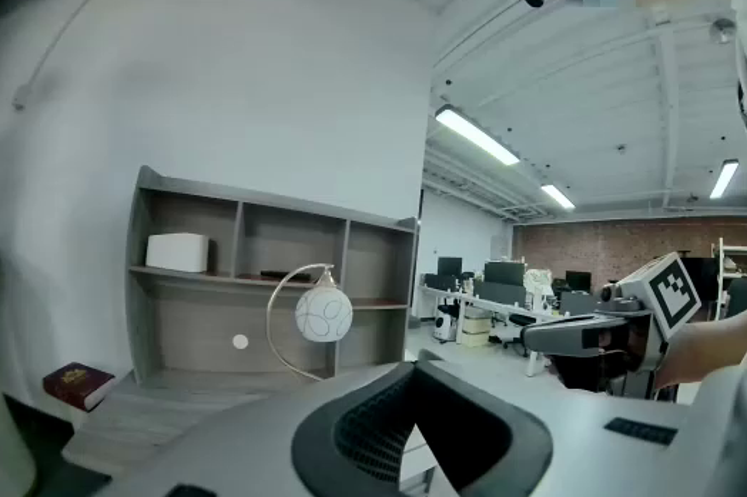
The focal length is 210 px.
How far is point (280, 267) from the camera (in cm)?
66.6
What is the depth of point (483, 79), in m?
1.647
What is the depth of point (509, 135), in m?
2.525
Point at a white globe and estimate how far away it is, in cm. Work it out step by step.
Position in the image: (324, 312)
Endpoints: (295, 314), (351, 314)
Span in pixels = 351 − 295 = 56 px
Real span ≈ 12.6 cm
Depth = focal length × real span / span in pixels = 210 × 12.6 / 56 = 47.2 cm
